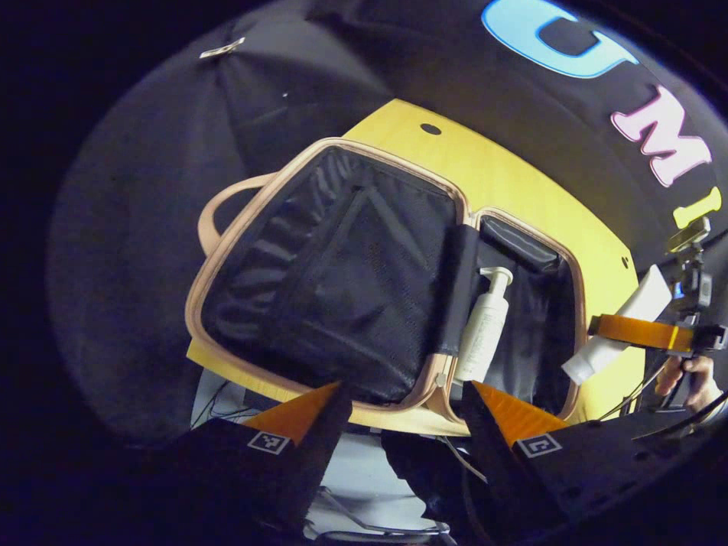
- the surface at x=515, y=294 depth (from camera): 32.9 centimeters
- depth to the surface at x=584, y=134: 32.7 centimeters
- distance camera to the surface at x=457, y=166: 45.5 centimeters
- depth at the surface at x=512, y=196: 45.8 centimeters
